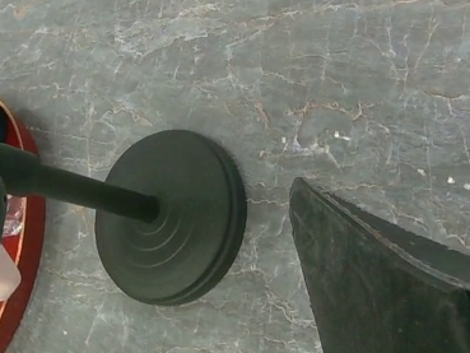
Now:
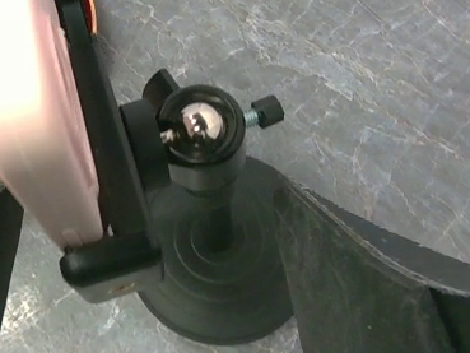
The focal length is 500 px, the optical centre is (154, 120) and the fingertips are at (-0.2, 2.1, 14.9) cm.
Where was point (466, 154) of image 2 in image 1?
[307, 5]
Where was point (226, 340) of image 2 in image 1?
[207, 285]
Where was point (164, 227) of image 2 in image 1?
[113, 236]
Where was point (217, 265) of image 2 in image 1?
[160, 230]
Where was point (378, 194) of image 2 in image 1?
[260, 88]
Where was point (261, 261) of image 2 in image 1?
[193, 204]
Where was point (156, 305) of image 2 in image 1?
[147, 295]
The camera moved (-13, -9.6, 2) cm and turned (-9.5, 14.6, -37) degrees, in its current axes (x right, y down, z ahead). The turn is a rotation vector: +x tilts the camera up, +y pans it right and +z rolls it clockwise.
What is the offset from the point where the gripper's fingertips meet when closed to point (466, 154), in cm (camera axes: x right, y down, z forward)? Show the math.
Same point in image 1: (307, 5)
Lens distortion: small
Corrected for the turn = (307, 5) rotated by (9.5, -14.6, 37) degrees = (248, 5)
Parallax in x = 248 − 466 = -218 px
Pixels from centre = 248 − 154 = 94 px
Depth = (focal length × move right − pixels from centre × move ahead) ÷ parallax = (500 × (-13) − 94 × 2) ÷ (-218) = (-6500 − 188) ÷ (-218) = -6688 ÷ (-218) = 30.7 cm
Right of the camera ≈ 19.4 cm
Down from the camera ≈ 2.1 cm
Offset = (right, down, depth) − fingertips = (19.4, 2.1, 30.7) − (-0.2, 2.1, 14.9) = (19.6, 0.0, 15.8) cm
Would the fingertips close on that exact spot? no
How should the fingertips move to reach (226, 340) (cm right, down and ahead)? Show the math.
Same point in image 1: (207, 285)
Lens distortion: small
Corrected for the turn = (207, 285) rotated by (9.5, -14.6, 37) degrees = (4, 164)
Parallax in x = 4 − 226 = -222 px
Pixels from centre = 4 − 154 = -150 px
Depth = (focal length × move right − pixels from centre × move ahead) ÷ parallax = (500 × (-13) − (-150) × 2) ÷ (-222) = (-6500 − (-300)) ÷ (-222) = -6200 ÷ (-222) = 27.9 cm
Right of the camera = (x − centre x) × depth ÷ focal length = (226 − 154) × 27.9 ÷ 500 = 4.0 cm
Down from the camera = (y − centre y) × depth ÷ focal length = (340 − 120) × 27.9 ÷ 500 = 12.3 cm
Offset = (right, down, depth) − fingertips = (4.0, 12.3, 27.9) − (-0.2, 2.1, 14.9) = (4.2, 10.2, 13.0) cm
Would the fingertips close on that exact spot? no
